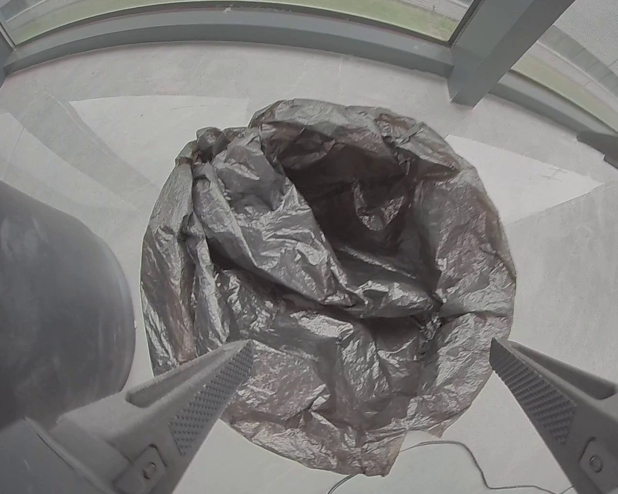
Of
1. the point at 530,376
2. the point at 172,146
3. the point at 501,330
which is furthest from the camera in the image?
the point at 172,146

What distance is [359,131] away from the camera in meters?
0.15

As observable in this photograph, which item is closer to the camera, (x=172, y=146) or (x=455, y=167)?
(x=455, y=167)

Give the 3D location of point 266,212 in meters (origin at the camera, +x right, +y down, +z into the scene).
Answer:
(-0.028, -0.022, 0.166)

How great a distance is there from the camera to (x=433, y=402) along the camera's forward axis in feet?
0.42

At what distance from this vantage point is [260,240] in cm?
15.4

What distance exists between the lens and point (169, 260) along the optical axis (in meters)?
0.14

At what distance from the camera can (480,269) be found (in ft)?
0.49

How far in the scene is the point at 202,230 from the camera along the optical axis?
141 mm

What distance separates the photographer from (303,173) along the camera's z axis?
20.2 centimetres

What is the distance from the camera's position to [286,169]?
0.623ft

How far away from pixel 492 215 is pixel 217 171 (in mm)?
188

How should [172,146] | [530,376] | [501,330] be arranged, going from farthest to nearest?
[172,146]
[501,330]
[530,376]

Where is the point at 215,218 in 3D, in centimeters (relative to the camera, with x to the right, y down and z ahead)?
(-5.4, -1.5, 14.2)

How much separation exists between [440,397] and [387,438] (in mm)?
41

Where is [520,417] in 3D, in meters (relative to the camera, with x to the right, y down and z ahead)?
(0.397, 0.366, 0.338)

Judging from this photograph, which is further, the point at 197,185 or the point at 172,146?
the point at 172,146

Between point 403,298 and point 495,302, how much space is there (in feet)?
0.21

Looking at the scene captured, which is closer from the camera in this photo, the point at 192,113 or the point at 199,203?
the point at 199,203

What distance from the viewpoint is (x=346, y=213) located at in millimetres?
238

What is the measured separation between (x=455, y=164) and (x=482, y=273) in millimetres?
81

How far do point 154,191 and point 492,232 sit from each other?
1.557 ft
